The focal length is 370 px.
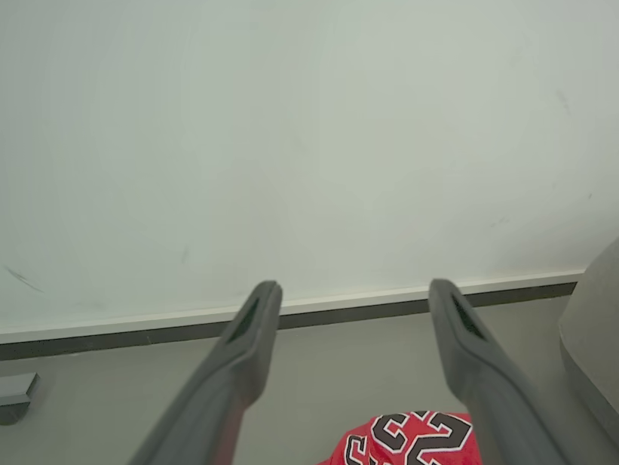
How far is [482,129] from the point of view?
1.918 ft

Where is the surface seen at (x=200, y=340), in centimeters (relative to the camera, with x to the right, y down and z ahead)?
(-21.4, 21.4, 74.0)

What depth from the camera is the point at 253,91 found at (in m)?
0.533

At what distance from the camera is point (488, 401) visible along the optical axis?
6.6cm

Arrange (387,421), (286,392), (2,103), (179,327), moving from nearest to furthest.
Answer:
1. (387,421)
2. (2,103)
3. (286,392)
4. (179,327)

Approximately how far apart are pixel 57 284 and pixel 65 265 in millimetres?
47

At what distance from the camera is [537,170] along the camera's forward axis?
2.073ft

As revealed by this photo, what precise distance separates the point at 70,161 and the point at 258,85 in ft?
0.950

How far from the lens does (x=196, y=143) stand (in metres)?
0.560

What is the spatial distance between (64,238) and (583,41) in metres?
0.859

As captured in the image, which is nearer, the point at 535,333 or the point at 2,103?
the point at 2,103

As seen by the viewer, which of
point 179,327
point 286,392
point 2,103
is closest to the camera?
point 2,103

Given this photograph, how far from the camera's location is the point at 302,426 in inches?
22.41

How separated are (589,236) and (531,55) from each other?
42.1cm

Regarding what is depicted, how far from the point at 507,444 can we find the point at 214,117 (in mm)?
551

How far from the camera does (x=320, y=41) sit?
508 mm

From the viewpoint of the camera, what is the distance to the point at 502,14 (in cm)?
50.6

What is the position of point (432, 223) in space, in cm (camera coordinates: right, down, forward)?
(22.7, -1.8, 66.4)

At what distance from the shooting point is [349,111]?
555 millimetres

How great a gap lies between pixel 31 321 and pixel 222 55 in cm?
57.9

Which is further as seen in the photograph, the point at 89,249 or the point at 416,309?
the point at 416,309

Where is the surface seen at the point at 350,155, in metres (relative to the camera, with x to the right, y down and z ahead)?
(0.067, -0.122, 0.588)

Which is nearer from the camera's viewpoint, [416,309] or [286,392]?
[286,392]
